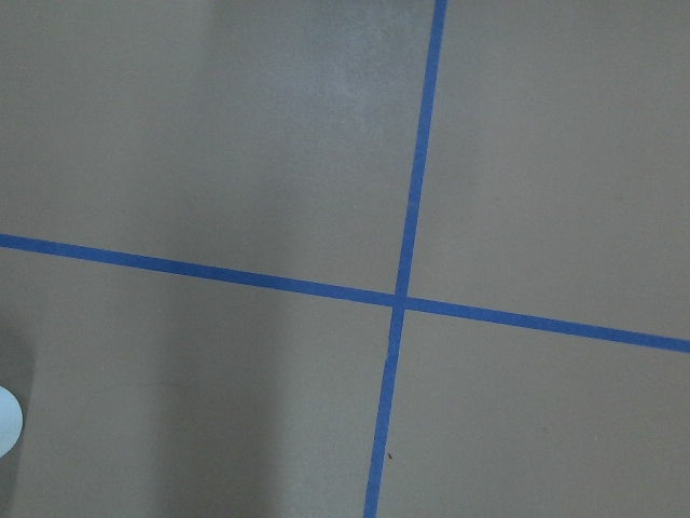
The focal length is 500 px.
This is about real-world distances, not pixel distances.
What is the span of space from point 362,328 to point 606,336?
0.198 meters

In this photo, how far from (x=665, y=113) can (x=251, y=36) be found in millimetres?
353

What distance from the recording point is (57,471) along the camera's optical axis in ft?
1.234

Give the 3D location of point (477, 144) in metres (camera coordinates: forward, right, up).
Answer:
(0.409, 0.108, 0.093)

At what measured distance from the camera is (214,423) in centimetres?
38.4

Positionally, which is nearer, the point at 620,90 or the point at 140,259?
the point at 140,259

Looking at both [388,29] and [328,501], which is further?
[388,29]

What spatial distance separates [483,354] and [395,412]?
84mm

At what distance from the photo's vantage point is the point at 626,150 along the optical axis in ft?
1.361

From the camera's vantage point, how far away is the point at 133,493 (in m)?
0.377

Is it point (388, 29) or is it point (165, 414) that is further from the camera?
point (388, 29)

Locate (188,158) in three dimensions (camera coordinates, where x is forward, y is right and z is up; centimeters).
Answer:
(39.8, -12.6, 7.9)

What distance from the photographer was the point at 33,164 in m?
0.392

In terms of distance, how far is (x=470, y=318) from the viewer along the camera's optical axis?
39.9 cm

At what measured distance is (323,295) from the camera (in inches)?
15.56

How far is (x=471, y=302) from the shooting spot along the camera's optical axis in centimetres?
40.0

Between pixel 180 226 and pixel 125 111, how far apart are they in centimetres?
10.3

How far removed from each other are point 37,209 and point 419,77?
324 millimetres

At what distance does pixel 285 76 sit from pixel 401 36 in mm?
103

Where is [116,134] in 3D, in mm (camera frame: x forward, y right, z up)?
(397, -182, 98)

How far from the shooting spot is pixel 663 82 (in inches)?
16.55
